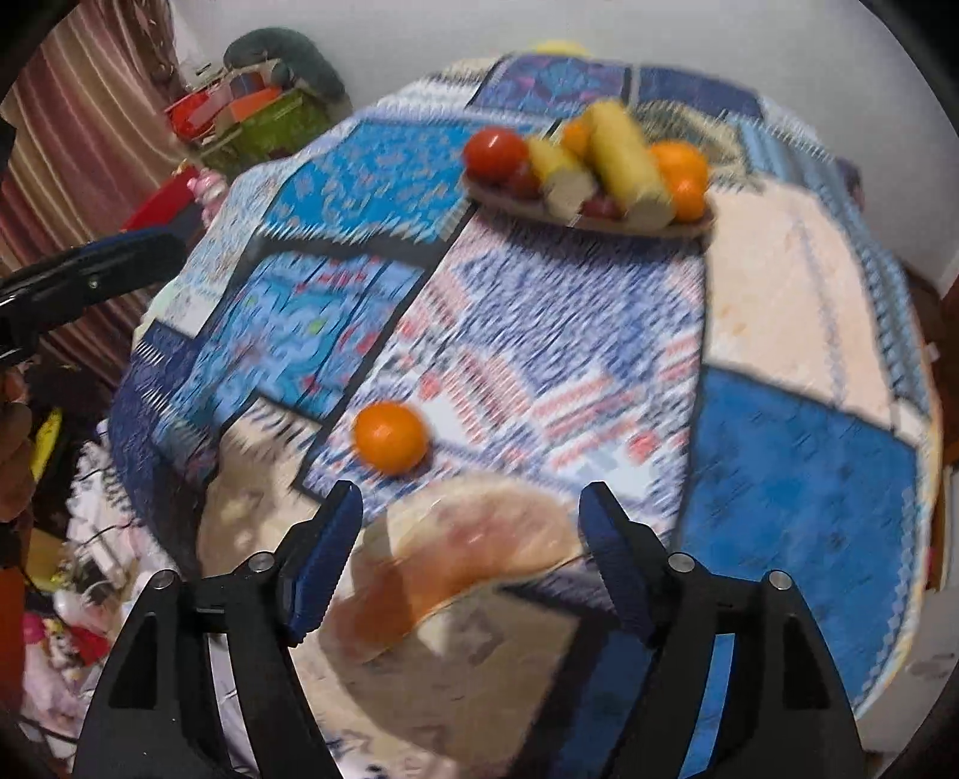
Q1. Does the orange at column 391, row 436 measure under 7 centimetres across?
(a) No
(b) Yes
A1. (b)

Q2. In the image, to move the orange at column 391, row 436 to the fruit plate at column 487, row 196, is the direction down or up?
(a) up
(b) down
A2. (a)

